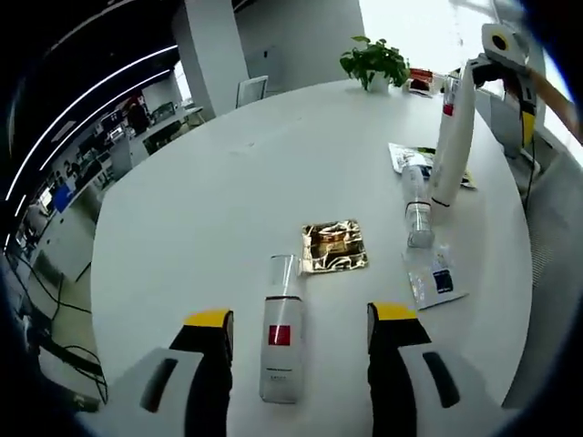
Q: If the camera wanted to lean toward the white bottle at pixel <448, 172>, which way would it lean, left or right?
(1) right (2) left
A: (1)
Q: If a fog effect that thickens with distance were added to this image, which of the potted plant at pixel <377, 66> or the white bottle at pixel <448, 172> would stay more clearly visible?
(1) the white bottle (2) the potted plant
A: (1)
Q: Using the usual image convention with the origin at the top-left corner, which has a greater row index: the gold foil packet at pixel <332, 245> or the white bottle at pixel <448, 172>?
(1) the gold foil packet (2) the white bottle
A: (1)
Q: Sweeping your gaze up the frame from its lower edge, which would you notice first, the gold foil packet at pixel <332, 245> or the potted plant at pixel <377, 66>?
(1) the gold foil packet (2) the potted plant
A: (1)
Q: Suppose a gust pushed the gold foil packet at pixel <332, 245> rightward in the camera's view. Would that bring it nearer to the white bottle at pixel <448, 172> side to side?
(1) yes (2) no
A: (1)
